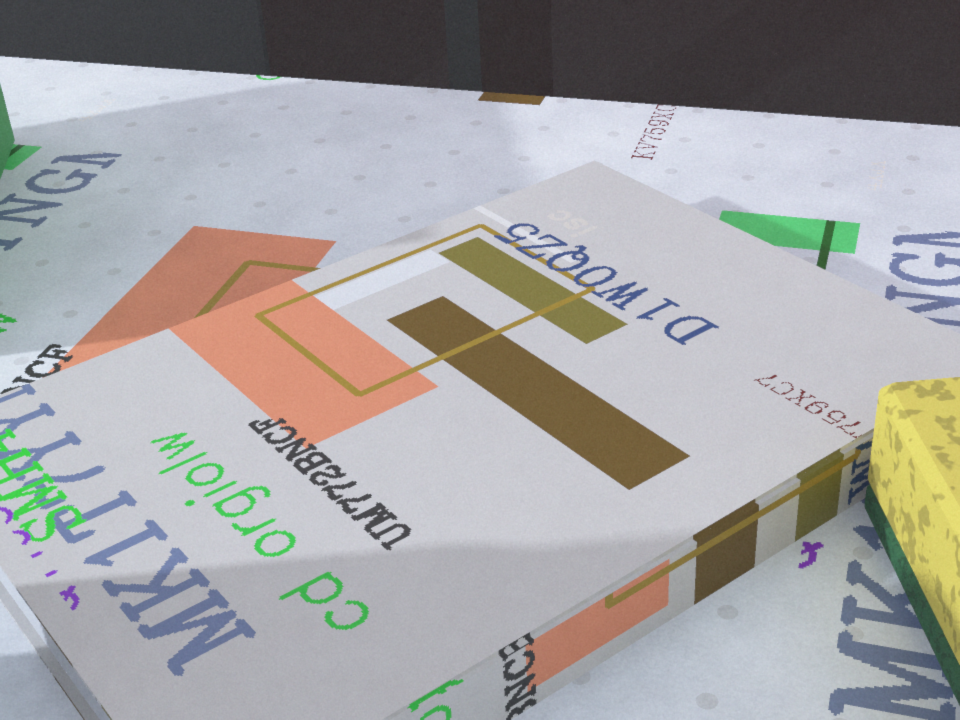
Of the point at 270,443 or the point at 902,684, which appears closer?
the point at 902,684

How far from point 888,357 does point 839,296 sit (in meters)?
0.026

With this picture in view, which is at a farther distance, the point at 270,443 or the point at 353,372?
the point at 353,372

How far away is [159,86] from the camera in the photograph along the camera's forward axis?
1.605 ft

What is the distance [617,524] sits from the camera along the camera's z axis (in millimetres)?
255

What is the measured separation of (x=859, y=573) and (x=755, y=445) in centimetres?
3.1

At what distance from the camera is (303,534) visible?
0.257 m

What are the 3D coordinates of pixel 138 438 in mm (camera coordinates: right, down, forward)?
(-70, 16, 285)

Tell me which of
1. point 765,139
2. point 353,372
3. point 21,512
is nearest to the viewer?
point 21,512

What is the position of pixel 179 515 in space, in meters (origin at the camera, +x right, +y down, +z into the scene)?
(-0.057, 0.029, 0.264)

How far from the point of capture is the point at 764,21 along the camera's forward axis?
2.265m

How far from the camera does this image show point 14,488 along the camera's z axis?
0.897 feet

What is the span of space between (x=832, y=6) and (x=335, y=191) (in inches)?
81.28

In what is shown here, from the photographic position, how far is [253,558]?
0.828 feet

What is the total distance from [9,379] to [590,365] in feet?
0.466

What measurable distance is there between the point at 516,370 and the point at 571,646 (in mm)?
75

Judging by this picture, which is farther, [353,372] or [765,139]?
[765,139]

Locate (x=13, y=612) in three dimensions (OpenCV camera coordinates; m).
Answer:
(-0.089, 0.048, 0.266)

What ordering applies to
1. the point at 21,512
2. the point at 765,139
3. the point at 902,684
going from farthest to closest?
the point at 765,139, the point at 21,512, the point at 902,684

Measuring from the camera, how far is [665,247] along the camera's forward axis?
0.341m

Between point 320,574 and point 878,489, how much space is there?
0.108m

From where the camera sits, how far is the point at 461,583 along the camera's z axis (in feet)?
0.801

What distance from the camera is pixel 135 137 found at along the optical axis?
0.453 m
